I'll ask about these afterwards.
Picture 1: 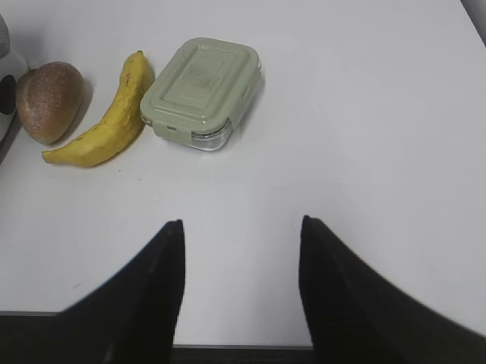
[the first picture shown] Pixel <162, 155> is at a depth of forty-three centimetres.
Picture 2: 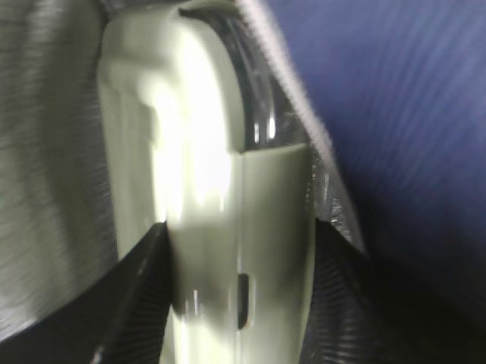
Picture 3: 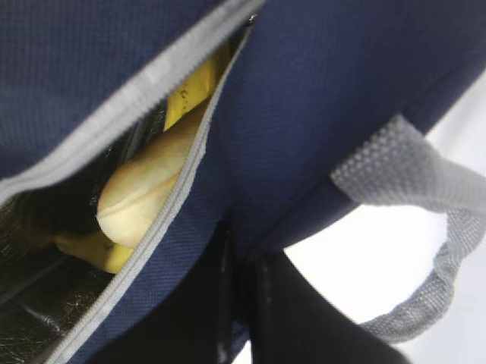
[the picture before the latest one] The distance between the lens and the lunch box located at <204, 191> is ten centimetres.
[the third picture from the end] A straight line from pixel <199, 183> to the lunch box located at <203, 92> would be ten centimetres long.
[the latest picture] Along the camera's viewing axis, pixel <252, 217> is eleven centimetres out.
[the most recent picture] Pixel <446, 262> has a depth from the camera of twenty-nine centimetres.
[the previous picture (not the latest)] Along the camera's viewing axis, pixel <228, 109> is nine centimetres out.
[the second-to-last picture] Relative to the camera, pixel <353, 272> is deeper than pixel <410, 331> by two centimetres.
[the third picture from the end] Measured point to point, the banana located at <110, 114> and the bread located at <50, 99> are seven centimetres apart.
